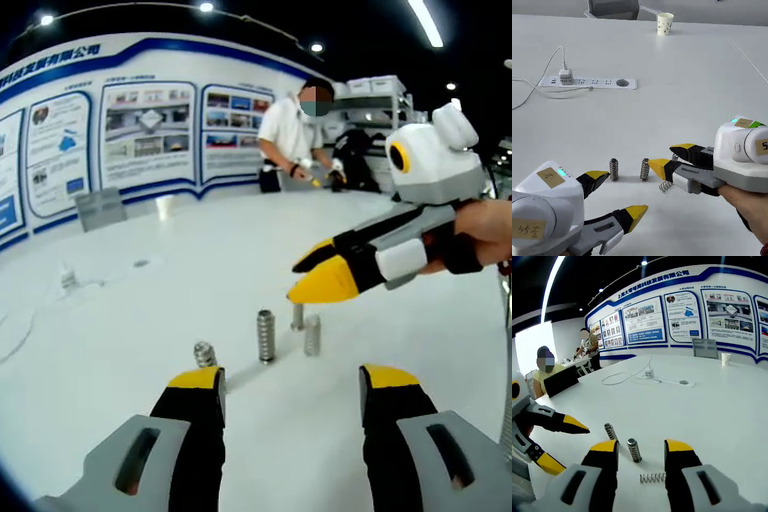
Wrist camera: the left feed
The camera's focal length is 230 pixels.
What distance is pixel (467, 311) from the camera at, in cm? approx. 21.7 centimeters
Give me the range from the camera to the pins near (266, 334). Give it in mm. approx. 191 millimeters
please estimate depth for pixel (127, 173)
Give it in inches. approx. 67.7 inches
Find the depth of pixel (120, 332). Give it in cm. approx. 24.5 centimeters
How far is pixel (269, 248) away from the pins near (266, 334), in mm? approx. 309 millimeters
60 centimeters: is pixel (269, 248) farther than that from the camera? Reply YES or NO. NO
